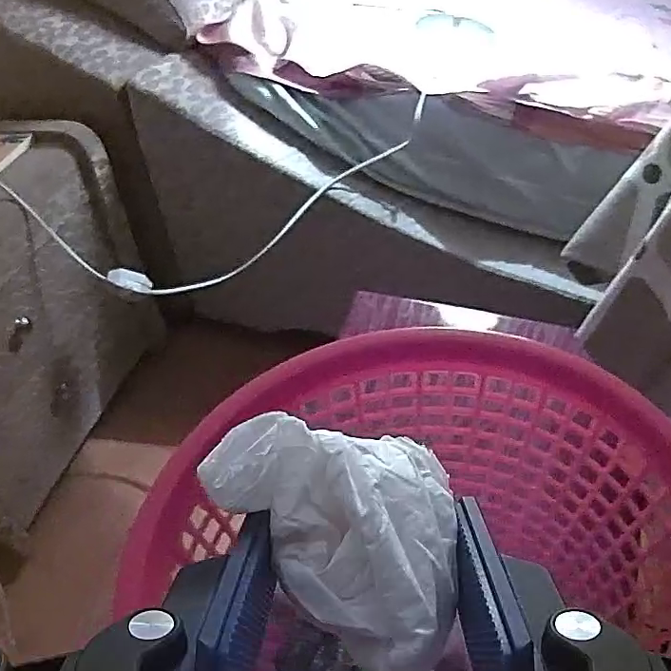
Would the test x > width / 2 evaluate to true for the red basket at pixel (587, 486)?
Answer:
yes
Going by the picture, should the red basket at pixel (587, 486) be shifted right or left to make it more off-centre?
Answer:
right
